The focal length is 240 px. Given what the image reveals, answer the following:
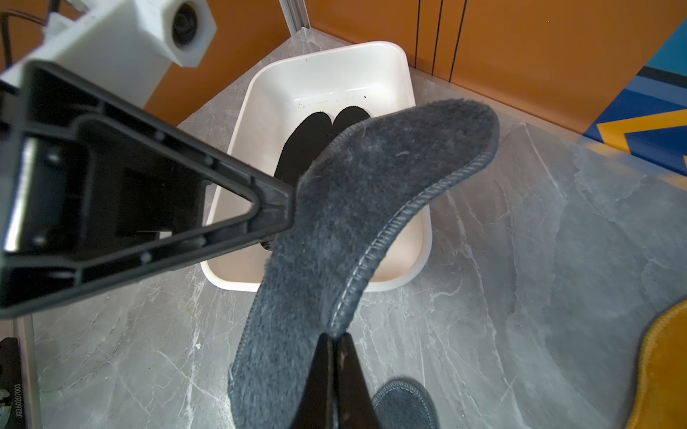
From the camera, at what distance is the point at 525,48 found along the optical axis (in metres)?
0.32

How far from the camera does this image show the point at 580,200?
28.1 centimetres

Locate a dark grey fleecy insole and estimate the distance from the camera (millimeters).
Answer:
(352,207), 108 millimeters

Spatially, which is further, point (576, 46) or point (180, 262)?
point (576, 46)

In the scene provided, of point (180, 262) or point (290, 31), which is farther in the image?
point (290, 31)

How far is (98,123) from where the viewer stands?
0.242 ft

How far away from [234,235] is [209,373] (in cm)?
28.0

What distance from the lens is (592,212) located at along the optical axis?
27.3 centimetres

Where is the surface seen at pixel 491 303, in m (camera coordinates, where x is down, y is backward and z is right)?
(0.092, -0.253, 0.164)

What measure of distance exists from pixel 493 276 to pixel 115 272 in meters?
0.31

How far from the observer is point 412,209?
0.10 meters

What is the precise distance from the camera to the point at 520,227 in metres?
0.28

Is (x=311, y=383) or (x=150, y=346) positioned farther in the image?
(x=150, y=346)

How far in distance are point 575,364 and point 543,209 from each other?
15.0 cm

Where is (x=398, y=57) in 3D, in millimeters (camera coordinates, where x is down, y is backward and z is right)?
(-208, -353, 91)

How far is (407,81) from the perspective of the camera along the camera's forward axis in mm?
321

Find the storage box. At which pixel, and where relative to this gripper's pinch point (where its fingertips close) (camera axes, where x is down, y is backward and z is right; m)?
(327, 74), offset (-0.267, -0.319, -0.015)

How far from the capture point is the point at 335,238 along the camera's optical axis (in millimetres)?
106

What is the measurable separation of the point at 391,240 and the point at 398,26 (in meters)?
0.47
